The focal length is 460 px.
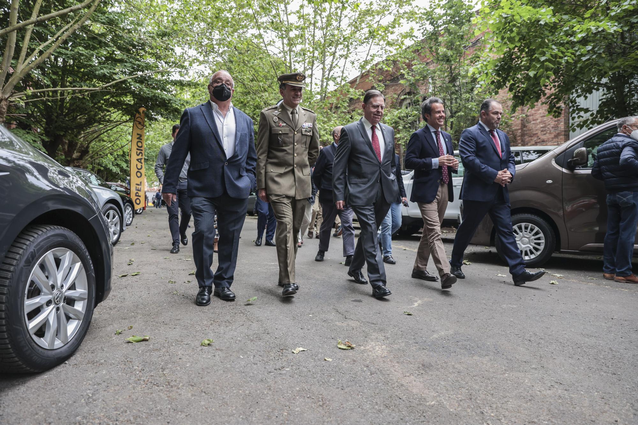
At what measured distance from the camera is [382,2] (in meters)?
19.8

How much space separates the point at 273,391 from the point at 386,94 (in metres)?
24.6

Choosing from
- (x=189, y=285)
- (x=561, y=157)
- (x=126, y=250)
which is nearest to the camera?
(x=189, y=285)

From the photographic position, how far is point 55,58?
1666cm

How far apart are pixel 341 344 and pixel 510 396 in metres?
1.11

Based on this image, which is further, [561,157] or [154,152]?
[154,152]

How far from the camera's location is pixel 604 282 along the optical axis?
5621 mm

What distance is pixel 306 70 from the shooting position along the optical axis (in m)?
19.5

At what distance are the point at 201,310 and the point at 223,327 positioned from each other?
54 cm

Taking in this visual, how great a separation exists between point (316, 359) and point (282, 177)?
7.03 feet

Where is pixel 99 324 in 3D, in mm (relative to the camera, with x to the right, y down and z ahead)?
(-1651, 841, 3418)

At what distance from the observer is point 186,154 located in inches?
163

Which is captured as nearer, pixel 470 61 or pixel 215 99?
pixel 215 99

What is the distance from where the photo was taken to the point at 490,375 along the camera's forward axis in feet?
8.63

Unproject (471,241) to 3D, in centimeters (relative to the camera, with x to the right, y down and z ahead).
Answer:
(236, 45, 704)

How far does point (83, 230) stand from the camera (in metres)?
2.96

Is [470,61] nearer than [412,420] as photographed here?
No

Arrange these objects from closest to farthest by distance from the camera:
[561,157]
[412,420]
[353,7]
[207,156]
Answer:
1. [412,420]
2. [207,156]
3. [561,157]
4. [353,7]

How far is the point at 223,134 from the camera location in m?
4.21

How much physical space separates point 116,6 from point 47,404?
691 inches

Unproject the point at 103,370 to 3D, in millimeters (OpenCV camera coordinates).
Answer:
(-1215, 892, 2562)

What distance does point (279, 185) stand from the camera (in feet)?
14.7

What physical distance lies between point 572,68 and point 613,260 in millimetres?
3892
